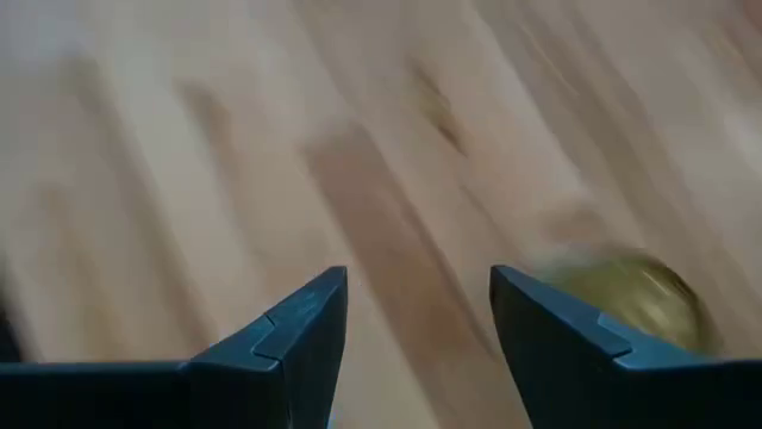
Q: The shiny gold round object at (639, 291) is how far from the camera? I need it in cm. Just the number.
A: 17.4
